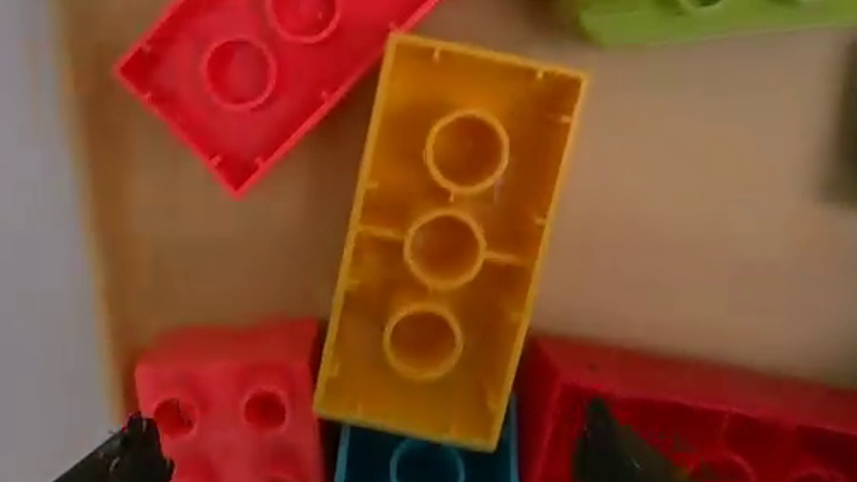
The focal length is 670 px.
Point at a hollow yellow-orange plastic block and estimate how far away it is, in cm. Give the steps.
Pixel: (470, 128)
Edges: (404, 433), (489, 51)
Size in pixels = sqrt((489 - 404)**2 + (433 - 51)**2) = 391 px
Actual size ~ 6.4 cm
Distance = focal length * actual size / size in pixels = 670 * 6.4 / 391 = 11.0 cm
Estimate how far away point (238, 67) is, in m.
0.120
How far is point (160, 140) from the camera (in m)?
0.133
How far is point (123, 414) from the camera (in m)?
0.137
